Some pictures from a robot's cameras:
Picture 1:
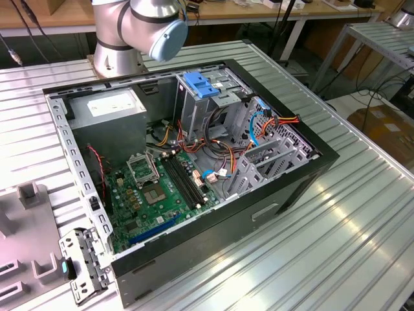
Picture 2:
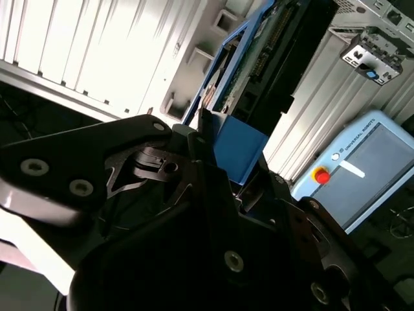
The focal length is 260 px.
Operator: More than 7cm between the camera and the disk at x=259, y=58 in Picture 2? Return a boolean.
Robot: true
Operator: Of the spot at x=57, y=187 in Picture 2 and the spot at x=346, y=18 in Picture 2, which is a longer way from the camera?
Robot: the spot at x=346, y=18 in Picture 2
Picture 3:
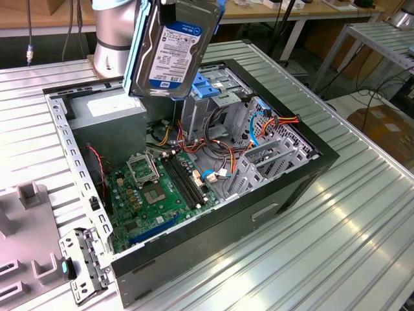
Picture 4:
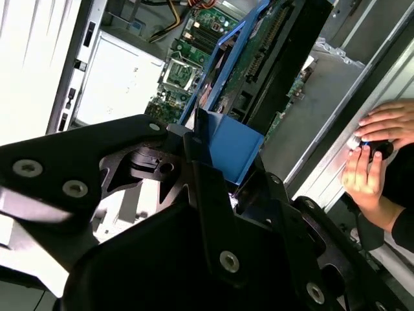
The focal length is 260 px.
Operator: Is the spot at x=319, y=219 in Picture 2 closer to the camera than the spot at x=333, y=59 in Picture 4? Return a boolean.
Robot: true
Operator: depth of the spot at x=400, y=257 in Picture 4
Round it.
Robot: 91cm
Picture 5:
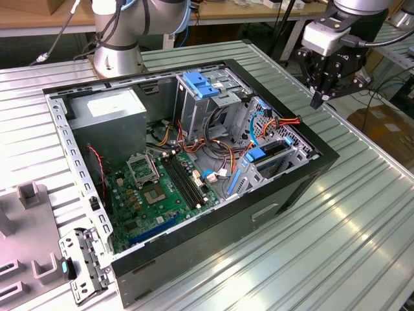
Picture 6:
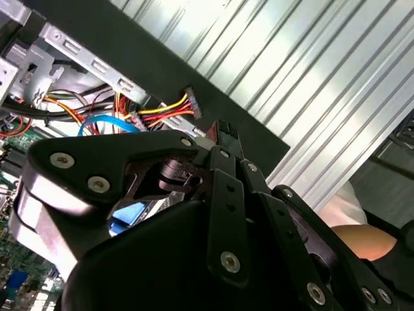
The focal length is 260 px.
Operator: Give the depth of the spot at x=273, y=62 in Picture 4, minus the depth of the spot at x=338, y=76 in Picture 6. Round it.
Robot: -29cm
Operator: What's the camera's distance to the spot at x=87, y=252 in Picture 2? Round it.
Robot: 7cm
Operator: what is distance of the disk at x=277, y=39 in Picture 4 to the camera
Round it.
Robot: 12cm
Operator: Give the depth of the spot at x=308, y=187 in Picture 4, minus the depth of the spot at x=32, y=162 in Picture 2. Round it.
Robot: 55cm
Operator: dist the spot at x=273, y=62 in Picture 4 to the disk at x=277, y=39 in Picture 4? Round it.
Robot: 1cm
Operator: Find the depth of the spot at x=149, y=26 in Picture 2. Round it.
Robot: 43cm
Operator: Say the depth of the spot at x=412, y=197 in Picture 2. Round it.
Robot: 173cm
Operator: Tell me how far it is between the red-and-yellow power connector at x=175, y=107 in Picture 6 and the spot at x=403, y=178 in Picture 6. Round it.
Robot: 176cm
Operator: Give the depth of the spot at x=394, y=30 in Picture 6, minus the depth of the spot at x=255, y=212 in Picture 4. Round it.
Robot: 29cm
